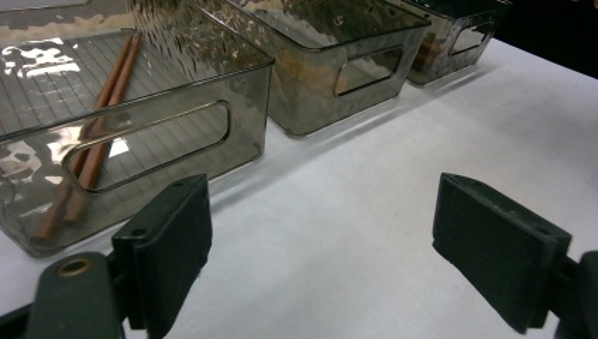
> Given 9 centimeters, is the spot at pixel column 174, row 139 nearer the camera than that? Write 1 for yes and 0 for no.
0
